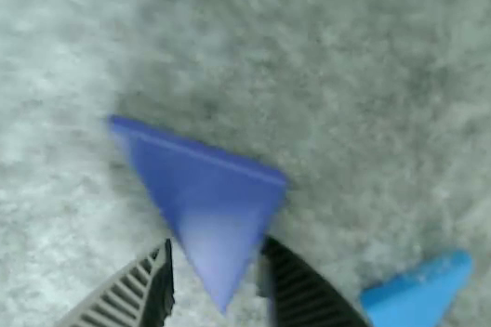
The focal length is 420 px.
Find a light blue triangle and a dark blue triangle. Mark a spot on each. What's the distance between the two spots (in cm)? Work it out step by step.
Light blue triangle: at (414, 302), depth ≈ 13.0 cm
Dark blue triangle: at (205, 186), depth ≈ 11.1 cm
Difference in the image plane ≈ 7.3 cm
Depth difference = 13.0 - 11.1 = 1.9 cm
Straight-line distance = √(difference in the image plane² + depth difference²) = √(7.3² + 1.9²) = 7.5 cm
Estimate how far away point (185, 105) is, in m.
0.11
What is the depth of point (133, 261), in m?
0.11
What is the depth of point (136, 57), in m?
0.10
